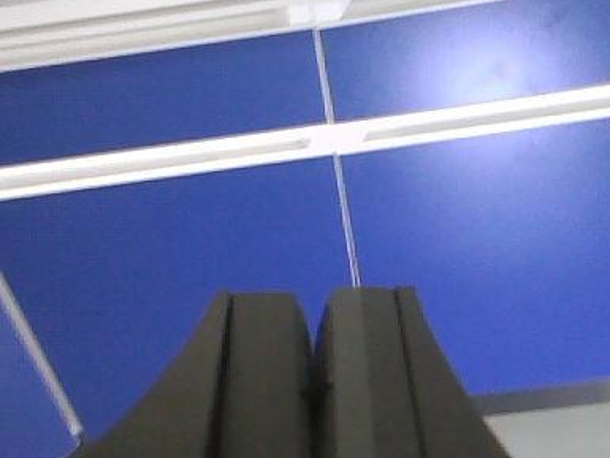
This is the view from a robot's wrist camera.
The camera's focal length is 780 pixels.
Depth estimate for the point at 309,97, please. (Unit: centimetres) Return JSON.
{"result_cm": 72.2}
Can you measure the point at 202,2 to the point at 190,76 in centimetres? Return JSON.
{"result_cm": 7.9}
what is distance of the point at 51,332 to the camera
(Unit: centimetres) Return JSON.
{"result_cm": 92.8}
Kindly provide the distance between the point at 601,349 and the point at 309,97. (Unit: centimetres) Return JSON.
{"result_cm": 51.9}
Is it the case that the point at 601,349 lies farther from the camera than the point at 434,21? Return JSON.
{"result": true}
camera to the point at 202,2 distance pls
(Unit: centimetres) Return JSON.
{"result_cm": 64.5}
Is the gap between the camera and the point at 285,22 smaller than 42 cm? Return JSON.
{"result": false}
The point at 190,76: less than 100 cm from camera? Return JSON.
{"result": true}
